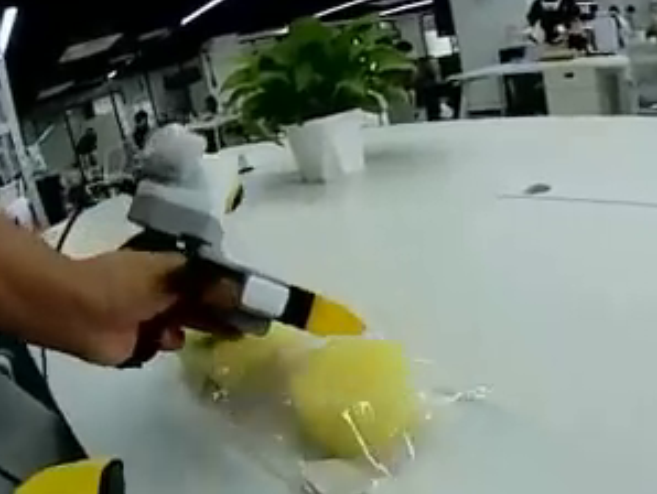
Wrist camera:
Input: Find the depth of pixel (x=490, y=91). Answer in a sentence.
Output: From the viewpoint of this photo, pixel (x=490, y=91) is 4.565 metres away.
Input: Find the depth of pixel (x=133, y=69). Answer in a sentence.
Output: From the viewpoint of this photo, pixel (x=133, y=69) is 5.740 metres away.
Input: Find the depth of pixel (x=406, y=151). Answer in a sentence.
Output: From the viewpoint of this photo, pixel (x=406, y=151) is 1.013 metres away.
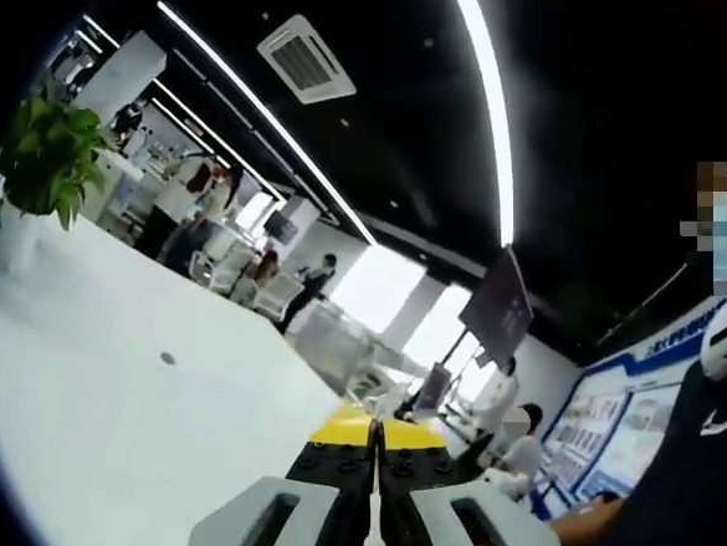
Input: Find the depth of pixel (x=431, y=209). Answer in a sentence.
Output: From the viewpoint of this photo, pixel (x=431, y=209) is 3.456 metres away.
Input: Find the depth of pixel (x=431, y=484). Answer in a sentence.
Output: From the viewpoint of this photo, pixel (x=431, y=484) is 0.051 metres away.
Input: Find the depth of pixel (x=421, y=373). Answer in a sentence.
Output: From the viewpoint of this photo, pixel (x=421, y=373) is 4.338 metres away.
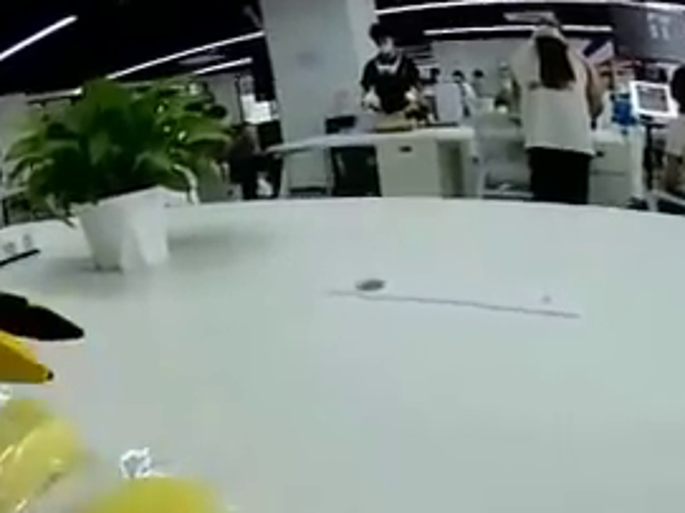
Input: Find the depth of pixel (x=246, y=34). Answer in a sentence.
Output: From the viewpoint of this photo, pixel (x=246, y=34) is 5.703 metres away.
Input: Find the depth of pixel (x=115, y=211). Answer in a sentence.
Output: From the viewpoint of this photo, pixel (x=115, y=211) is 0.792 metres away.
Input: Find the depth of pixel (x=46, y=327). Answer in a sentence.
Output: From the viewpoint of this photo, pixel (x=46, y=327) is 0.325 metres away.
